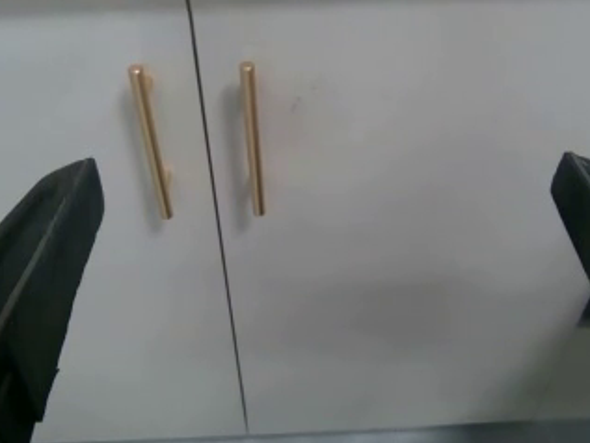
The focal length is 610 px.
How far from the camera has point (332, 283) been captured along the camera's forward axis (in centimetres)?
63.3

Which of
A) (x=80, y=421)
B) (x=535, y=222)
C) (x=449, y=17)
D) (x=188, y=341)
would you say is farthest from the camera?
(x=80, y=421)

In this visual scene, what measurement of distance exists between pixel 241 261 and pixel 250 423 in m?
0.330

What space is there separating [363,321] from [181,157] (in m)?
0.298

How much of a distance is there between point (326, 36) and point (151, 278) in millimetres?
301

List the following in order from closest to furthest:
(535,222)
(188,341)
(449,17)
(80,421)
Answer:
(449,17) → (535,222) → (188,341) → (80,421)

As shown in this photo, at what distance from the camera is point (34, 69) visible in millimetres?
430

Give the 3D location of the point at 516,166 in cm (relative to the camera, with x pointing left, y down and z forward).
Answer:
(-19.6, -4.9, 54.3)

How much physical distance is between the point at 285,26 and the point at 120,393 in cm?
51.6

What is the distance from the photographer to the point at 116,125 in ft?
1.544

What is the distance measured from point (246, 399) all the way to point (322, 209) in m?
0.341

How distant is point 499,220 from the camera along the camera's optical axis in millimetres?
591

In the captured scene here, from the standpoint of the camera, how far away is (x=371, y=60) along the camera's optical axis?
452mm

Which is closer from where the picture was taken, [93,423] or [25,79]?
[25,79]

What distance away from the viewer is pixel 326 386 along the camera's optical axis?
30.67 inches

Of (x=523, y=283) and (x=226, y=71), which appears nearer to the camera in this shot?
(x=226, y=71)

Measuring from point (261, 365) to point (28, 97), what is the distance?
41.9 cm

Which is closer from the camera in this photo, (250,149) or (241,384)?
(250,149)

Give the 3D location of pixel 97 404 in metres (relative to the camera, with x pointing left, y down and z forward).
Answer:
(0.247, 0.228, 0.763)

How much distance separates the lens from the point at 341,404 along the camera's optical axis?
81.4 centimetres

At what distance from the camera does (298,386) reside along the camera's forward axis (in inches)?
30.47

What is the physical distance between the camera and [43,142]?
18.71 inches

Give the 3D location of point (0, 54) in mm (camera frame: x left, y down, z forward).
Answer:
(206, -117, 419)
